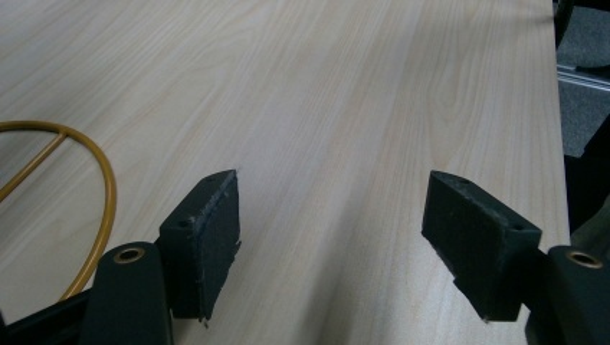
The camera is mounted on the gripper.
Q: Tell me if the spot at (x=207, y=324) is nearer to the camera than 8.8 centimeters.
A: nope
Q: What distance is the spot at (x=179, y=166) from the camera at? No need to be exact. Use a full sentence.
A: The spot at (x=179, y=166) has a depth from the camera of 19 centimeters.
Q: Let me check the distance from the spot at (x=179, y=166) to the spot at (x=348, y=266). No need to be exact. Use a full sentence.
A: The actual distance between the spot at (x=179, y=166) and the spot at (x=348, y=266) is close to 11 centimeters.
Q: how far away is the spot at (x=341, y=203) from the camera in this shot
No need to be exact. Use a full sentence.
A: The camera sees the spot at (x=341, y=203) at a depth of 17 centimeters.
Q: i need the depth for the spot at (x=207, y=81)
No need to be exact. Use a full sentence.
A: Measured from the camera, the spot at (x=207, y=81) is 23 centimeters away.
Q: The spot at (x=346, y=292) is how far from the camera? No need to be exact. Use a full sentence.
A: As far as I can tell, the spot at (x=346, y=292) is 15 centimeters from the camera.
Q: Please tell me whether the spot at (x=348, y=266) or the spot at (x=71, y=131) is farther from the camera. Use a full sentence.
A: In terms of distance to the camera, between the spot at (x=348, y=266) and the spot at (x=71, y=131) the larger belongs to the spot at (x=71, y=131).
